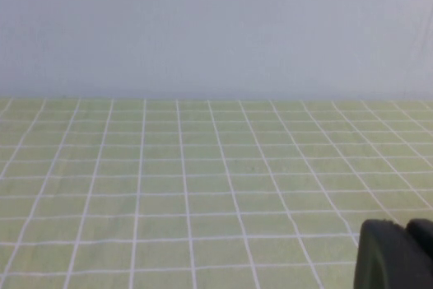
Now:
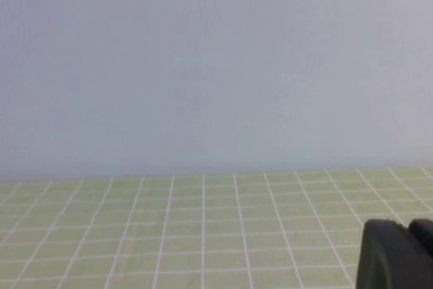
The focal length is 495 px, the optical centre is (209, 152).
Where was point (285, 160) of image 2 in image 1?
[229, 88]
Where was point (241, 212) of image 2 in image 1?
[182, 138]
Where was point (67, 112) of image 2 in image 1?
out of view
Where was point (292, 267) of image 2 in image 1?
[229, 192]
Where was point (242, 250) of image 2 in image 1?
[180, 175]
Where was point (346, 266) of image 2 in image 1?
[282, 193]
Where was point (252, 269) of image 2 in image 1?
[189, 194]
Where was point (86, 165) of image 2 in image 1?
[17, 82]
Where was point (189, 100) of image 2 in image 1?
[131, 17]
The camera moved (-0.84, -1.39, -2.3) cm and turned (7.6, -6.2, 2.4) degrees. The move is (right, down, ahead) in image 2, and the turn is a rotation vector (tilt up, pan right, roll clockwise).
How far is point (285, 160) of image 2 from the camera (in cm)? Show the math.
In image 1: (229, 88)
Lens distortion: small
Corrected for the turn = (229, 88) rotated by (-7.6, 6.2, -2.4) degrees = (281, 152)
Shift in y = 152 − 160 = -8 px, too small to triangulate
Depth by eye ≈ 80.5 cm
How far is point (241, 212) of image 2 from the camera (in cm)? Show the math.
In image 1: (182, 138)
Lens distortion: small
Corrected for the turn = (182, 138) rotated by (-7.6, 6.2, -2.4) degrees = (236, 204)
Shift in y = 204 − 212 = -8 px, too small to triangulate
Depth by eye ≈ 68.2 cm
